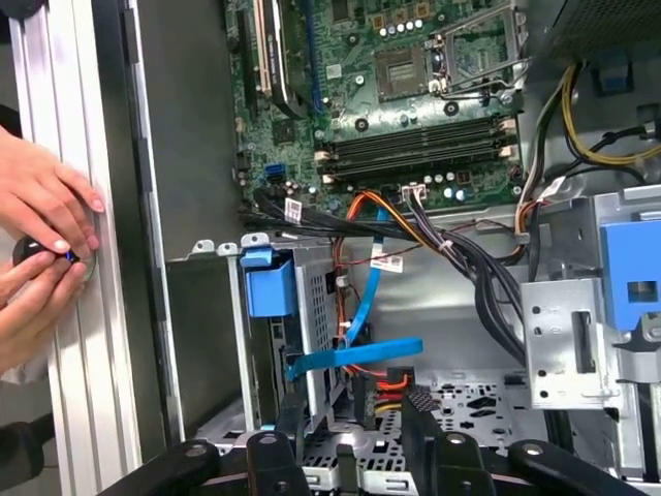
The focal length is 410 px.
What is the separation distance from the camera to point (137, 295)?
0.24 meters

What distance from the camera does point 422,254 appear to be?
362 mm

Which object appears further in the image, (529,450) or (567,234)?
(567,234)

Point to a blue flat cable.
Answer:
[356, 352]

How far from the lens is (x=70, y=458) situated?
1.591 ft

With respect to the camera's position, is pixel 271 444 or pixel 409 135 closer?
pixel 271 444

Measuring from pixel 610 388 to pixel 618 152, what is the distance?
20.7 centimetres

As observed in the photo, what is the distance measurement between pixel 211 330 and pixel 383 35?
0.918 feet

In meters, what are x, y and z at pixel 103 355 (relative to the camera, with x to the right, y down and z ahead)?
(-0.258, 0.119, 0.467)

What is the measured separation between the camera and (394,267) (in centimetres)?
31.0

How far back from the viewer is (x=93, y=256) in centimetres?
46.0

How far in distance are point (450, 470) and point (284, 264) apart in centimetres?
15.9

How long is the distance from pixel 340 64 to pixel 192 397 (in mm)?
294

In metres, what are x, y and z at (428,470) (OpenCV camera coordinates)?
(0.028, 0.062, 0.115)

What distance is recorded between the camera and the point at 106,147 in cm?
23.9

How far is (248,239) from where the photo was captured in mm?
233

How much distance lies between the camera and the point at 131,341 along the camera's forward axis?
240 millimetres

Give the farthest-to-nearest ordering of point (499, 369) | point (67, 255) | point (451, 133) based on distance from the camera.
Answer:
1. point (67, 255)
2. point (499, 369)
3. point (451, 133)
